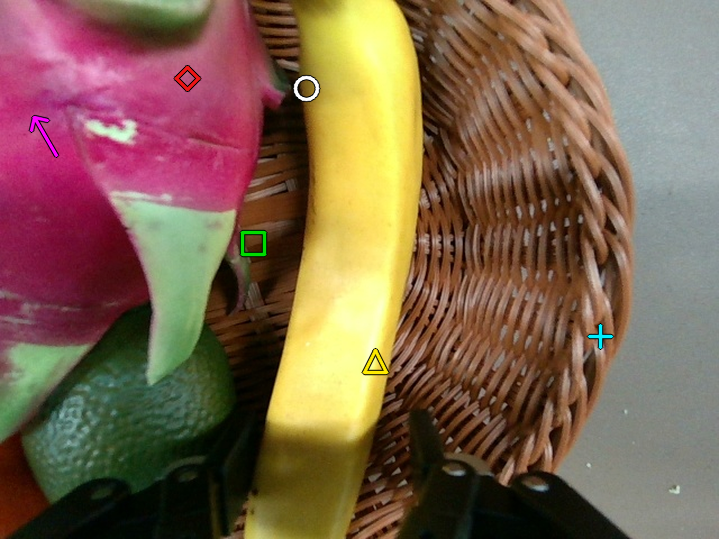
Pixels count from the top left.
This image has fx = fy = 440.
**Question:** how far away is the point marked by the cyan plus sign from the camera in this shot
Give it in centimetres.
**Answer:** 12.8 cm

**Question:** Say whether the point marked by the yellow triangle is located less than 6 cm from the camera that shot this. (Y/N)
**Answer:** N

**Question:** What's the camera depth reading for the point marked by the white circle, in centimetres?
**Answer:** 11.7 cm

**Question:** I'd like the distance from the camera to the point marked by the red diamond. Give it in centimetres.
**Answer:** 8.0 cm

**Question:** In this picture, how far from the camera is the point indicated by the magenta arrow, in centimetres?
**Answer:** 7.1 cm

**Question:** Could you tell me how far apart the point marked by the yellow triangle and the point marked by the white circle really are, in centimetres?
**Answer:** 8.0 cm

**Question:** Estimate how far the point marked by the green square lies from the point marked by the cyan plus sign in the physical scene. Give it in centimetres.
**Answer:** 12.3 cm

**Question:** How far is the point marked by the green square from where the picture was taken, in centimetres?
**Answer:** 16.8 cm

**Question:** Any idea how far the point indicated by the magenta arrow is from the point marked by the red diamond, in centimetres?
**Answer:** 2.6 cm

